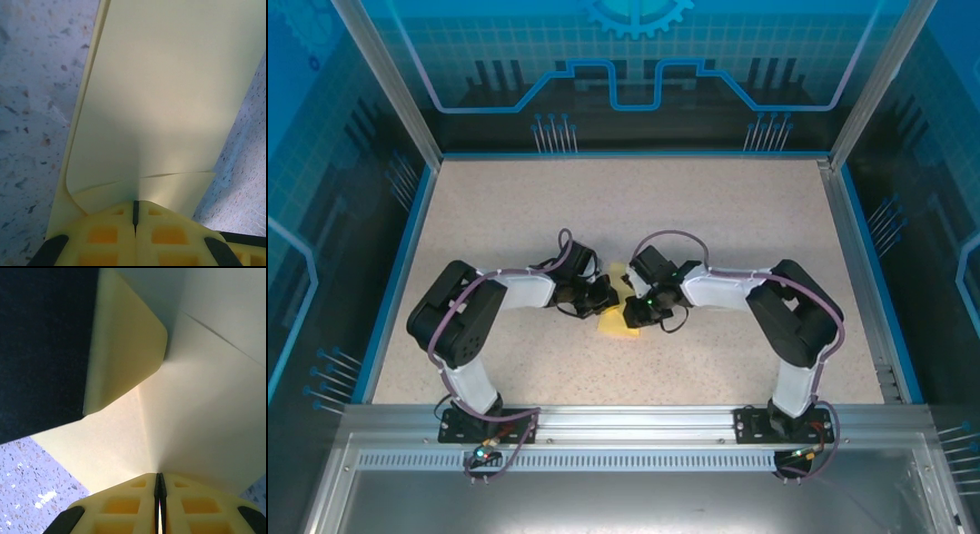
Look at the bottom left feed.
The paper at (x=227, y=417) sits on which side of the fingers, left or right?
right
